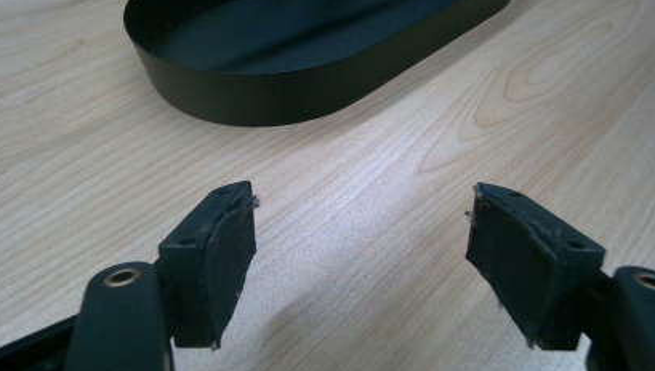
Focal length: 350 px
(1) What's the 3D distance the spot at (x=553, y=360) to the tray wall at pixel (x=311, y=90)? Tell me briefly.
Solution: Straight line: 5.5 in.
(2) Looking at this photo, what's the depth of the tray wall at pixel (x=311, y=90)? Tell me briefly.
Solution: The camera is 6.5 in from the tray wall at pixel (x=311, y=90).
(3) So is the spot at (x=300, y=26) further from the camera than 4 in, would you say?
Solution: Yep.
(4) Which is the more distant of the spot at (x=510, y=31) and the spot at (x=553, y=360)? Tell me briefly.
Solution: Farther: the spot at (x=510, y=31)
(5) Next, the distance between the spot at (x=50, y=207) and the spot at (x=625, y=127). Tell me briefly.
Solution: roughly 10.7 in
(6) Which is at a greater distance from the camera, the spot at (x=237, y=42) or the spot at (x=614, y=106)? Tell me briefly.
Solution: The spot at (x=237, y=42) sits farther back.
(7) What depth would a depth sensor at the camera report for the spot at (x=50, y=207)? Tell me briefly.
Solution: It's about 5.8 in away.
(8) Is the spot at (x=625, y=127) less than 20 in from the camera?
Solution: Yep.
